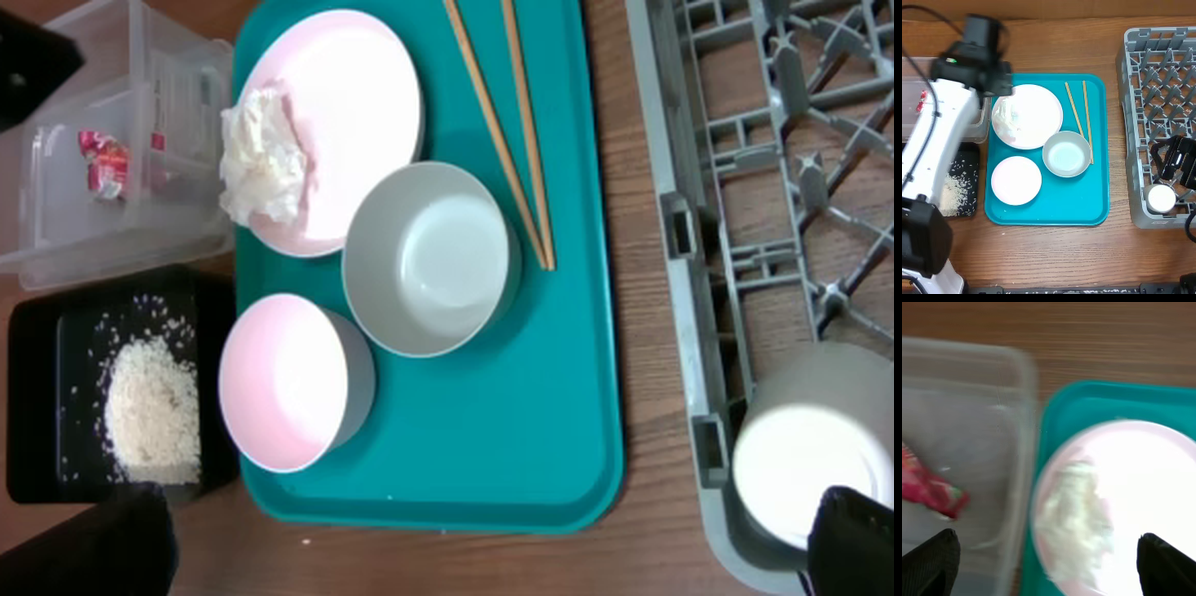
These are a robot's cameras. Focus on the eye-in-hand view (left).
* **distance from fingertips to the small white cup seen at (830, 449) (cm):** 18.8
